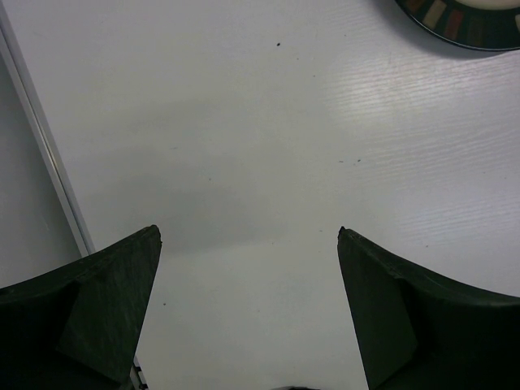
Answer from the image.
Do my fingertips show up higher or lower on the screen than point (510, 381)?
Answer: higher
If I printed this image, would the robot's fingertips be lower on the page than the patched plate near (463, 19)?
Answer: yes
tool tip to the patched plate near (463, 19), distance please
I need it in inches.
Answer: approx 10.3 in
